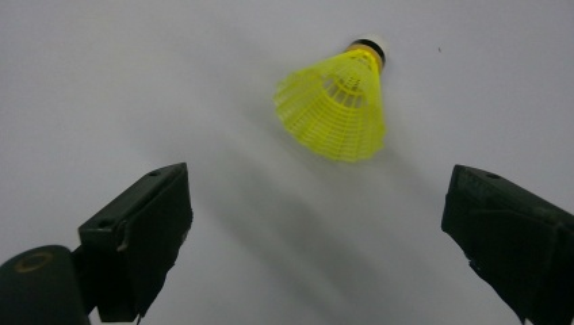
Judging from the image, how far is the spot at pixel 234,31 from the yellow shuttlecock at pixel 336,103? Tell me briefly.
approx 8.5 cm
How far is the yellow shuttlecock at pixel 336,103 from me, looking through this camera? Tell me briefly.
Approximately 18.7 cm.
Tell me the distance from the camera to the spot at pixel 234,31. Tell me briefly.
Around 19.8 cm.
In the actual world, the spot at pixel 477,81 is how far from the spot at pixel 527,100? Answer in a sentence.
I get 3.8 cm.
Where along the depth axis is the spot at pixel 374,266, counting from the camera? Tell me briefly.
Close to 17.5 cm.
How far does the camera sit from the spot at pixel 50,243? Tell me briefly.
Roughly 16.2 cm from the viewpoint.
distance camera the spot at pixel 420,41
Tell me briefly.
Roughly 20.9 cm from the viewpoint.
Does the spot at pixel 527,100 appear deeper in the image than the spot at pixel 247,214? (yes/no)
yes
